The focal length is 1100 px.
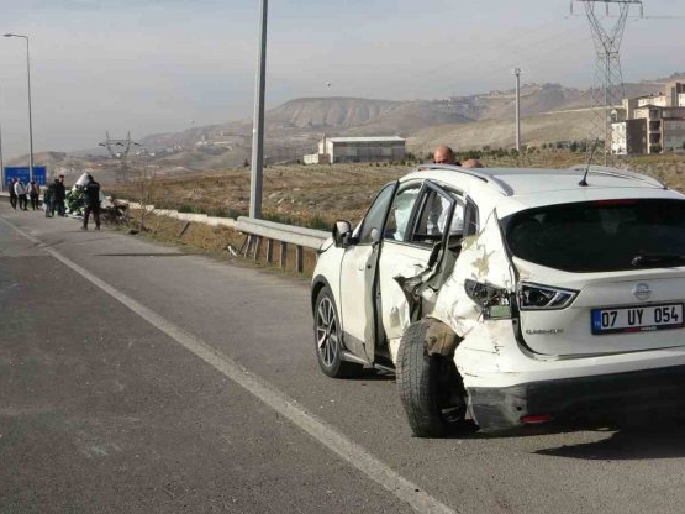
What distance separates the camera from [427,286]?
682 centimetres

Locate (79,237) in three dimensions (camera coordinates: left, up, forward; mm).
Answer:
(6856, 499, 29105)

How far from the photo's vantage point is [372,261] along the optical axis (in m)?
7.80

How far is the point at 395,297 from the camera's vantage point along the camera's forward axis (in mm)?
7320

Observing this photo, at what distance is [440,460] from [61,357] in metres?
4.95

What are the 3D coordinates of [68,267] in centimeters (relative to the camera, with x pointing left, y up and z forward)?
(490, -19, 1995)

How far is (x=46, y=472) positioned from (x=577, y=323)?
301cm

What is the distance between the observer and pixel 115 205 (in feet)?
118

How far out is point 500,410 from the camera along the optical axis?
19.2 feet

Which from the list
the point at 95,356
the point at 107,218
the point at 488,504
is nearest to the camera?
the point at 488,504

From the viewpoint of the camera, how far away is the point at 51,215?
43960 millimetres

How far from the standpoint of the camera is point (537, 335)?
5829 millimetres

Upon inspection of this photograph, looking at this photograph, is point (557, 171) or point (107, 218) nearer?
point (557, 171)

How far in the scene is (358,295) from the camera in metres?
7.98

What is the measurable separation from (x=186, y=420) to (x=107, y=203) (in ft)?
96.7

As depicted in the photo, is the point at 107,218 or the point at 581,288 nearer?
the point at 581,288

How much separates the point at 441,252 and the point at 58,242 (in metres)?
21.9

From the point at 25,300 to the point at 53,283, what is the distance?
2268mm

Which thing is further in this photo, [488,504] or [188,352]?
[188,352]

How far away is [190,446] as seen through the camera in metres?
6.64

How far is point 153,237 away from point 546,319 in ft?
78.7

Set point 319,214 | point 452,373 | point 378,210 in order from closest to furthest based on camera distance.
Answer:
1. point 452,373
2. point 378,210
3. point 319,214

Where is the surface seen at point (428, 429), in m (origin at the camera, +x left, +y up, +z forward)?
(-0.51, -1.02, 6.56)
